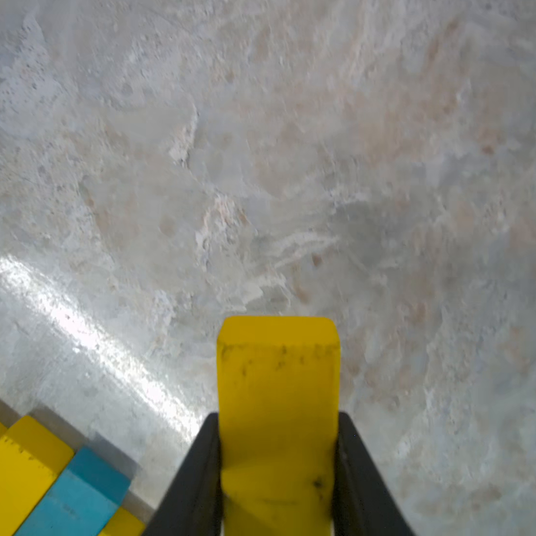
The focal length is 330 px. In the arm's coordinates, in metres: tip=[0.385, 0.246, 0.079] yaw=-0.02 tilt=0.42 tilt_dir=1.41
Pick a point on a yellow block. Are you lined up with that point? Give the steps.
Yellow block: at (279, 366)
Where the gripper would land: (284, 431)
Offset right in the picture ≈ -0.002 m
Offset up in the picture ≈ 0.024 m
Picture right, in the arm's axes = (cos(yaw), sin(yaw)) = (cos(-0.02), sin(-0.02)) = (1.000, -0.020)
Picture up, in the arm's axes = (-sin(yaw), cos(yaw)) = (0.020, 1.000)
Move = offset right · picture right + offset up · picture up = -0.002 · (1.000, -0.020) + 0.024 · (0.020, 1.000) = (-0.002, 0.024) m
Target = tip + move = (0.385, 0.246) + (-0.002, 0.024) = (0.383, 0.270) m
Distance to move = √((-0.002)² + 0.024²) = 0.024 m
Lined up (within 0.02 m)? 0.024 ≥ 0.02, so no
